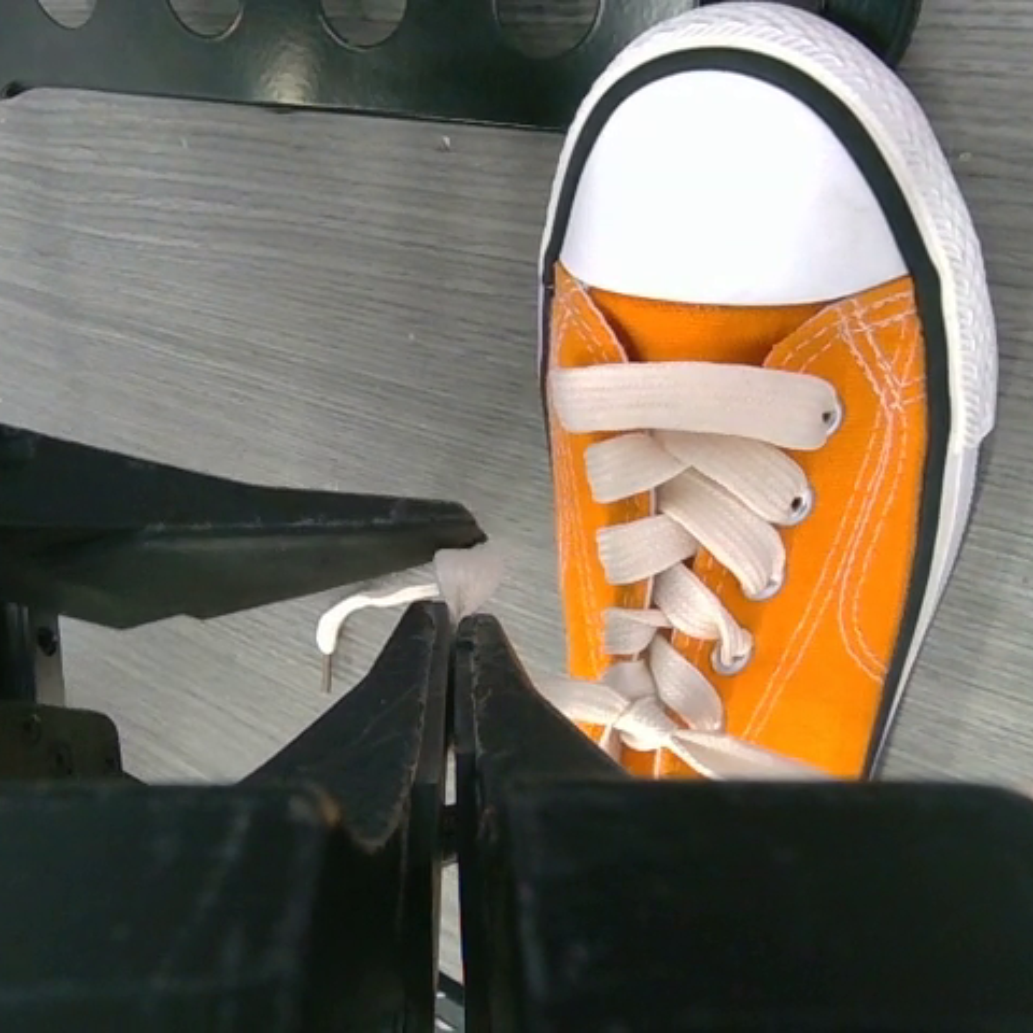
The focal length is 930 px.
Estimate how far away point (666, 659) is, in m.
0.18
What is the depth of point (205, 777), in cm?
41.5
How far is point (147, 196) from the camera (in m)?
0.30
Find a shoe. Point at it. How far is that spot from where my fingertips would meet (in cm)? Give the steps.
Where the fingertips would meet: pixel (453, 625), depth ≈ 14.9 cm
Shoe: pixel (767, 310), depth ≈ 16.2 cm
Ahead = object depth - fingertip depth = 16.2 - 14.9 = 1.3 cm
Right of the fingertips ≈ 5.5 cm
Down from the fingertips ≈ -5.3 cm
Straight-line distance = √(ahead² + right² + down²) = √(1.3² + 5.5² + (-5.3)²) = 7.7 cm
